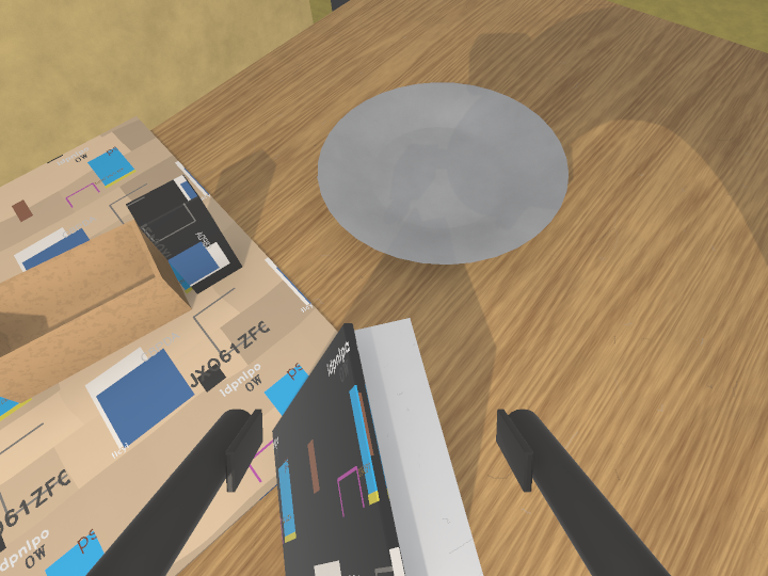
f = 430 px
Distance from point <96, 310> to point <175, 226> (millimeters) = 76
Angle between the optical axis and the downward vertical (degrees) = 30
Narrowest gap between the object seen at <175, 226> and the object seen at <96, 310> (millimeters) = 7
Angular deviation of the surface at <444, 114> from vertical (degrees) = 70
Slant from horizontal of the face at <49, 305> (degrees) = 89
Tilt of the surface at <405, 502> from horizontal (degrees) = 0
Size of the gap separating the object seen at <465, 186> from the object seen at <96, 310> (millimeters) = 131
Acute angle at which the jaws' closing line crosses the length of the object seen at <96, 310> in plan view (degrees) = 34
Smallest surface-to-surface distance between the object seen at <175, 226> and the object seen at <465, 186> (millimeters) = 82
